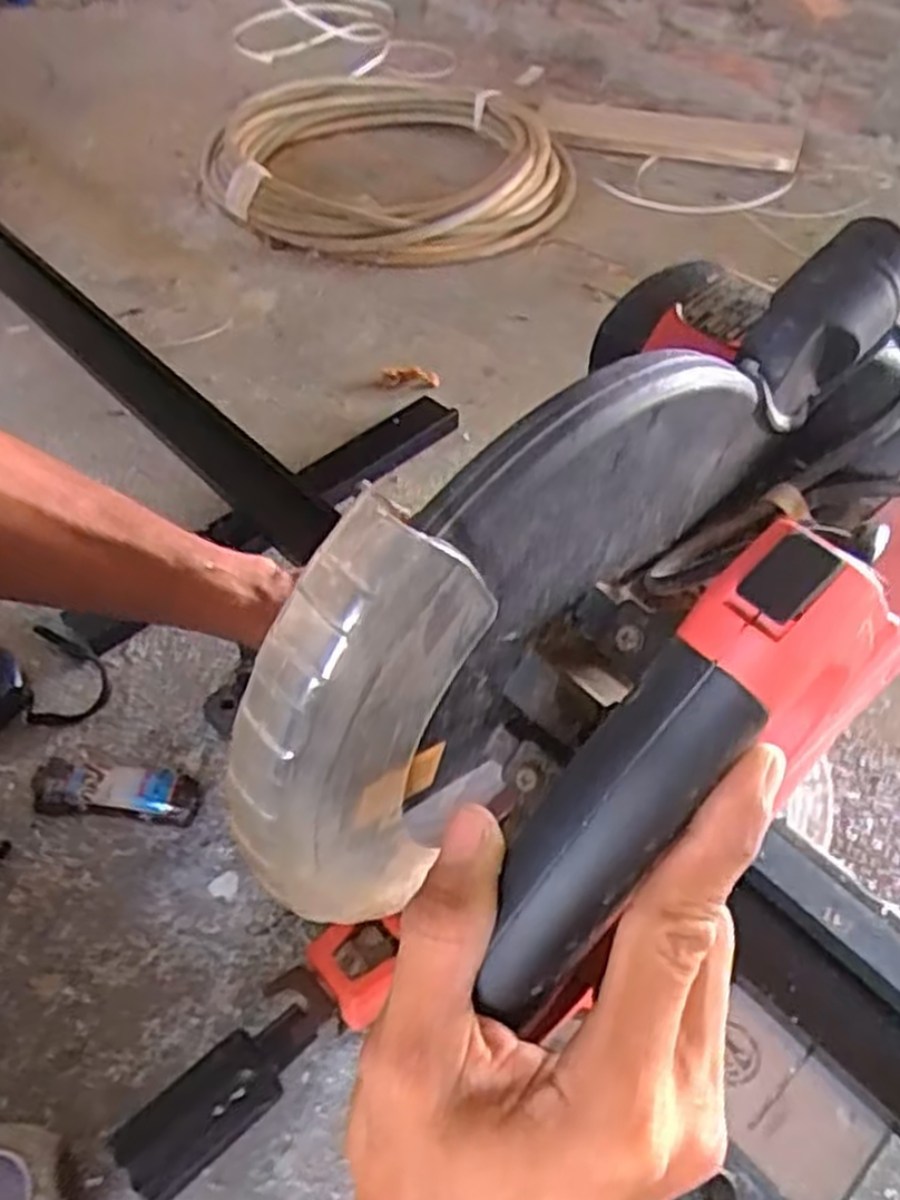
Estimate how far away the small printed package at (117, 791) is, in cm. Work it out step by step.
Edges: (31, 785), (201, 799)
Actual size: about 11.0 cm
Apparent size = sqrt((201 - 31)^2 + (799 - 785)^2) = 171 px
Focal length: about 890 px
Distance from the camera = focal length * actual size / apparent size = 890 * 11.0 / 171 = 57.3 cm
